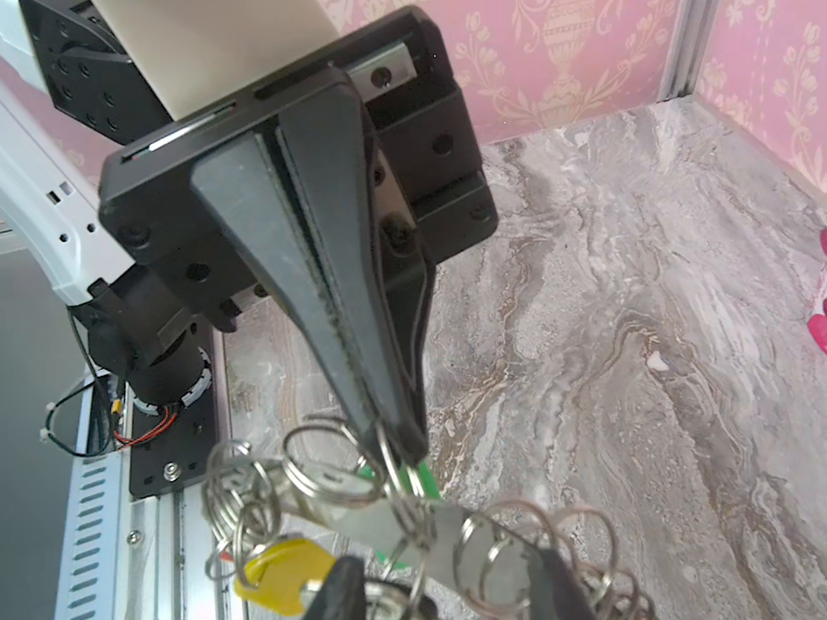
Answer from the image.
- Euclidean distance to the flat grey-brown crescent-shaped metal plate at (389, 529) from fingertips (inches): 0.6
